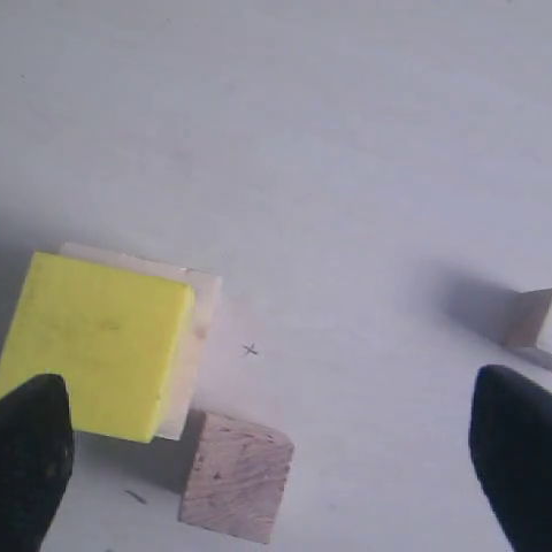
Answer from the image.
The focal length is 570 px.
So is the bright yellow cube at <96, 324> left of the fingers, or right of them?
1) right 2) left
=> 2)
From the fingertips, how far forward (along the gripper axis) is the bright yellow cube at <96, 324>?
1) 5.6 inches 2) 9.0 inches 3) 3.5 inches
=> 3)
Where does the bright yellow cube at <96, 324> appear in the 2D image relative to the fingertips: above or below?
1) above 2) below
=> 1)
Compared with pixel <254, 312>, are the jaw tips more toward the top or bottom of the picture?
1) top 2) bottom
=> 2)
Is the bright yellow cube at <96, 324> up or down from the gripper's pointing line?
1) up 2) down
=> 2)
